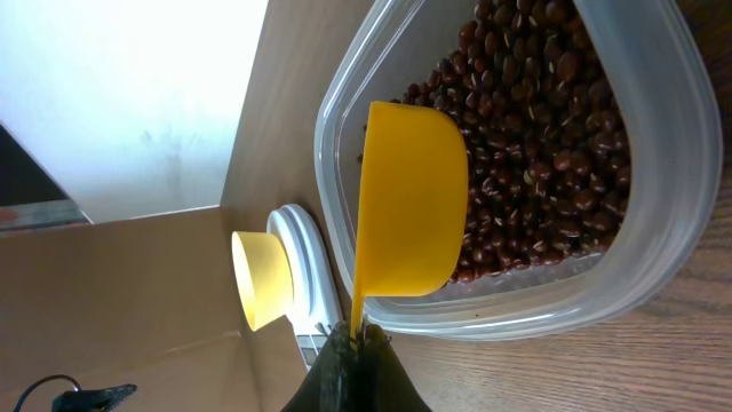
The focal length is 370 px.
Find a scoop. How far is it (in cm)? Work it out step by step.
Position in the image: (413, 201)
Edge pixels: (358, 218), (464, 225)
Span in pixels = sqrt((464 - 358)**2 + (225 - 218)**2) = 106 px
Physical span ~ 2.9 cm
Depth = focal length * physical span / span in pixels = 370 * 2.9 / 106 = 10.1 cm
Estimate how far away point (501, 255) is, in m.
0.149
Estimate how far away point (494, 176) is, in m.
0.144
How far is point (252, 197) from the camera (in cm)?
75.8
